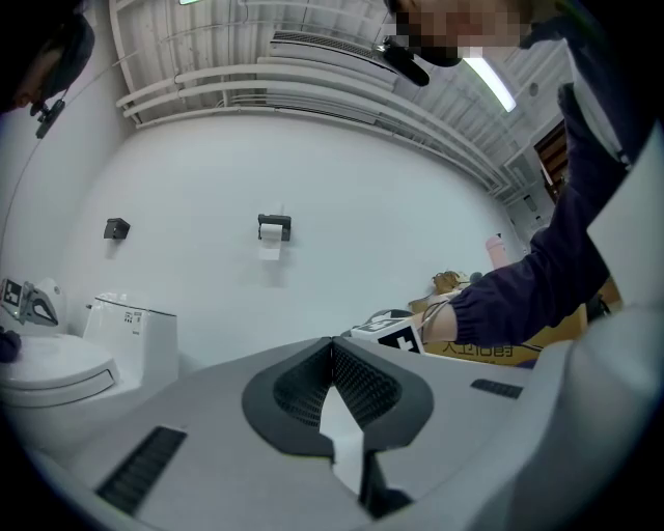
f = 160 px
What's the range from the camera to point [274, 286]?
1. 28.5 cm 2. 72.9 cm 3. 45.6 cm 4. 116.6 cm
2
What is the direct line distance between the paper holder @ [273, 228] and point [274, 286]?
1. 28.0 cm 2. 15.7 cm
1
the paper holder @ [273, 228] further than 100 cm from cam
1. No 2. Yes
1
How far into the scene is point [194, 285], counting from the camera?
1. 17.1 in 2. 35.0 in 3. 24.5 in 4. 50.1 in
3
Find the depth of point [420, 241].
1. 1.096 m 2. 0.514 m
1
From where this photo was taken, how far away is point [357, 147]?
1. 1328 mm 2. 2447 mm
1
